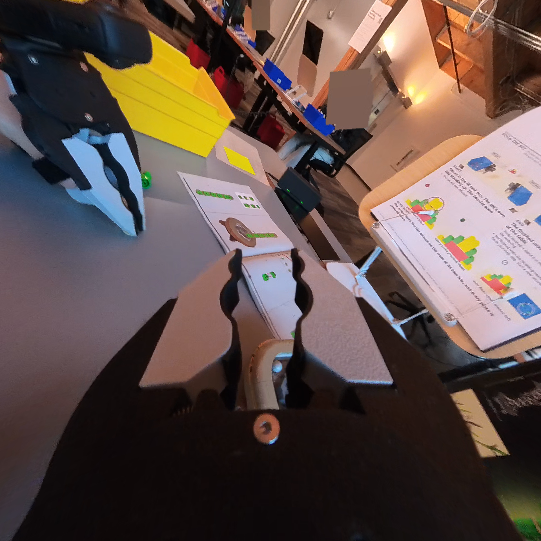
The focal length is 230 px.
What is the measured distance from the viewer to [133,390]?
0.201 feet

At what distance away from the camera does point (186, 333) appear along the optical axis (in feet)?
0.256

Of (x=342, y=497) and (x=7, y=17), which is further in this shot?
(x=7, y=17)

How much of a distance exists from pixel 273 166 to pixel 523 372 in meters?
0.715

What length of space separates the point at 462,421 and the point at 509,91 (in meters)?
7.487

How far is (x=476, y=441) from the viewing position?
0.257 m

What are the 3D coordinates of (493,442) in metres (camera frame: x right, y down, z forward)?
(0.243, 0.187, 0.247)

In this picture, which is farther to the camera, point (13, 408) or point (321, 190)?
point (321, 190)

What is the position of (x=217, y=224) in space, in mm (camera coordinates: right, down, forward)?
(-87, -76, 373)

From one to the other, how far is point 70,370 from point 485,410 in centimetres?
41.7

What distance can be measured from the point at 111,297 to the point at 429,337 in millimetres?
2922

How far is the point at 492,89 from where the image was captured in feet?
14.354

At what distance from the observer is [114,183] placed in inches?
10.15

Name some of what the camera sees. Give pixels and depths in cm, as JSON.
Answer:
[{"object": "black box", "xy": [298, 193], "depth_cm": 64.2}, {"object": "stand", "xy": [391, 182], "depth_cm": 44.7}]

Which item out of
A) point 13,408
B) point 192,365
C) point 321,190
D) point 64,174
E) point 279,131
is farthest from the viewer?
point 321,190

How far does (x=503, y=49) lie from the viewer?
3627mm

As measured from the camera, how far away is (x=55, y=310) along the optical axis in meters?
0.182

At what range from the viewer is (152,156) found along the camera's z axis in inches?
14.92
